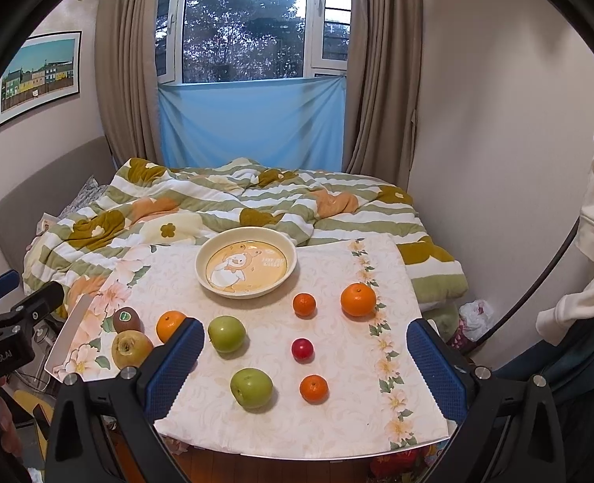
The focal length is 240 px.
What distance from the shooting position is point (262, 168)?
4.523 ft

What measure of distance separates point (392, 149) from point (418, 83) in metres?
0.487

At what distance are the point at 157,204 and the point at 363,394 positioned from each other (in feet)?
3.522

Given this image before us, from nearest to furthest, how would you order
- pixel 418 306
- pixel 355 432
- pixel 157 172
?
1. pixel 355 432
2. pixel 418 306
3. pixel 157 172

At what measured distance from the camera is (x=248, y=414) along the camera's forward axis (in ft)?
0.807

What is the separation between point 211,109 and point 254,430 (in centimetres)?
172.6

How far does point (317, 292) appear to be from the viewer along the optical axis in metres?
0.425

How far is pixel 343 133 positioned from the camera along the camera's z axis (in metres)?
1.526

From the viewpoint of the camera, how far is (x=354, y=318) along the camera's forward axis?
379mm

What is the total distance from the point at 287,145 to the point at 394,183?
2.561 feet

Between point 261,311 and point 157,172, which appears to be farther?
point 157,172

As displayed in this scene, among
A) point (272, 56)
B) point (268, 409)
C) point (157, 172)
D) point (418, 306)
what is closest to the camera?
point (268, 409)

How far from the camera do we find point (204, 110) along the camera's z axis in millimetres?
1408

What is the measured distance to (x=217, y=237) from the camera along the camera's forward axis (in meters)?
0.501

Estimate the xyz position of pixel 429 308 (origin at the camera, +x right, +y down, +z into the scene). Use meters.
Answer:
(0.378, 0.188, 0.598)

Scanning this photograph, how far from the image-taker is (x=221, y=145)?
5.115ft

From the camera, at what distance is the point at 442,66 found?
81.5 cm

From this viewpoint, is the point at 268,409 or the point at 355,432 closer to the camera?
the point at 355,432

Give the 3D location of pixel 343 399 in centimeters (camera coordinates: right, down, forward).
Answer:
(6.0, 20.8, 26.5)

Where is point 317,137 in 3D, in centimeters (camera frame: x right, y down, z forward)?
(13.4, -71.7, 154.7)

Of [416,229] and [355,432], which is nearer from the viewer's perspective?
[355,432]

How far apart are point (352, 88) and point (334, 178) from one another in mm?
575

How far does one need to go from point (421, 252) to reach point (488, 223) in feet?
1.142
